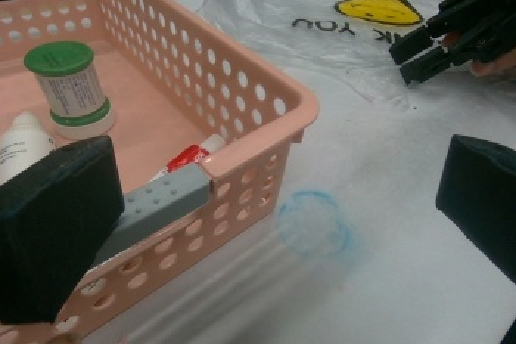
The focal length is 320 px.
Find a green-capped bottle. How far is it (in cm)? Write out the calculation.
Pixel: (68, 84)
Opposite edges: (46, 98), (97, 80)
Size in the image = sqrt((97 - 46)^2 + (98 - 80)^2) = 54 px
True size ≈ 3.3 cm
Depth = focal length * true size / size in the image = 320 * 3.3 / 54 = 19.6 cm
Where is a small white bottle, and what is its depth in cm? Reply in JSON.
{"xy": [21, 145], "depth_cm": 17.6}
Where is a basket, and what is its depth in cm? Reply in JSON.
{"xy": [246, 71], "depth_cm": 16.9}
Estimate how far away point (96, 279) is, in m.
0.118
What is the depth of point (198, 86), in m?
0.218
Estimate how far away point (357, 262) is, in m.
0.183
